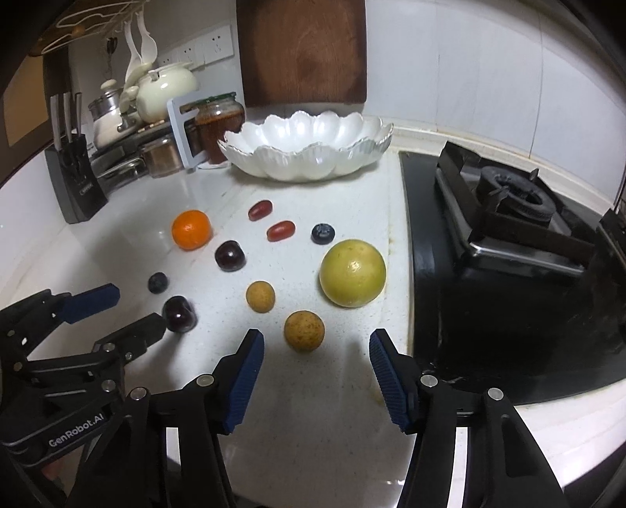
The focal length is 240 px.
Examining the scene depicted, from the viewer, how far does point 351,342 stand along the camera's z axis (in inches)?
6.23

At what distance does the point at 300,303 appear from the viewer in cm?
18.4

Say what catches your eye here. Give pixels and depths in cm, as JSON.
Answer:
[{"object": "yellow-green round fruit", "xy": [352, 272], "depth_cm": 15.3}, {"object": "black gas stove", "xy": [509, 219], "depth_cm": 16.7}]

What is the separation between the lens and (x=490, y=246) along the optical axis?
0.194 meters

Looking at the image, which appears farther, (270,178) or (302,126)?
(302,126)

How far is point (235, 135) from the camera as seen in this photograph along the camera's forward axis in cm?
37.3

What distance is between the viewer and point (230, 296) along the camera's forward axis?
0.634ft

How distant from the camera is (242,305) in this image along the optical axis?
18.6 cm

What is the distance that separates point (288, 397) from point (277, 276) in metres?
0.103

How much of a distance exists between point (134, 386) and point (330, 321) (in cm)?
16.6

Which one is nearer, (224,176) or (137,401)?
(137,401)

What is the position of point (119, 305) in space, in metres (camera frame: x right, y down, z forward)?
(-0.207, 0.039, 0.190)

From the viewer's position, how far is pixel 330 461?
0.337ft

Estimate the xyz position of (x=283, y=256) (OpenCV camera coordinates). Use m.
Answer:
(-0.031, -0.011, 0.223)

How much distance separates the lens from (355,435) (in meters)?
0.113

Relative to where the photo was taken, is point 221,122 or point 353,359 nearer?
point 353,359

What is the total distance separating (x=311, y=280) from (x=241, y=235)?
0.342 ft

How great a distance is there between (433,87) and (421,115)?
72 millimetres
